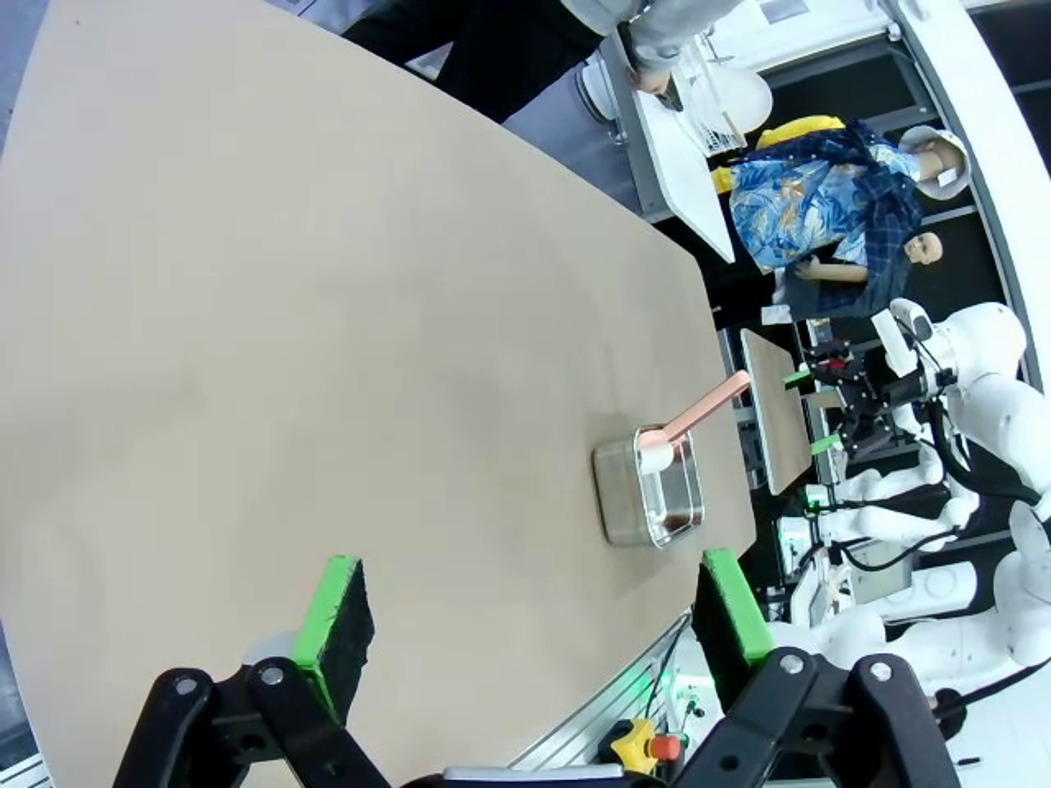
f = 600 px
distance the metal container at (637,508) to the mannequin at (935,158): 70 inches
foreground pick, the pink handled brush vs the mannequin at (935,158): the pink handled brush
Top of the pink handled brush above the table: 6 inches
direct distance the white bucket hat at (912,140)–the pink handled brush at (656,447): 69 inches
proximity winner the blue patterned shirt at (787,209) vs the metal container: the metal container
